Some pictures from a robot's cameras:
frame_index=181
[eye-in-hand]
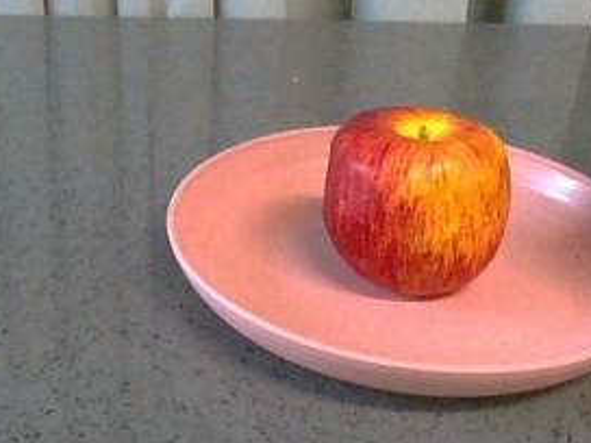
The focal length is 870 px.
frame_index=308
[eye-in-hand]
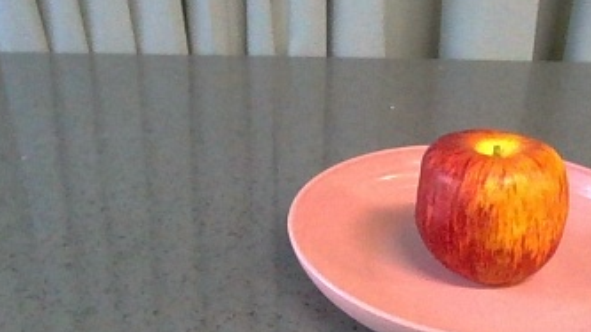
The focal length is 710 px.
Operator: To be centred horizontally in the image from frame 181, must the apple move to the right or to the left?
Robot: Left
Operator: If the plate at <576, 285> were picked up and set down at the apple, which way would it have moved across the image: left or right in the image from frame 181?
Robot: Left
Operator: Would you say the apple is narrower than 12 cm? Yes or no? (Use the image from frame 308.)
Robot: Yes
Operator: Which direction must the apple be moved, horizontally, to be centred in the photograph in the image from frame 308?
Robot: Left
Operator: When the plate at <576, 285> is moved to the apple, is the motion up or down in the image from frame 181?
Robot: Up
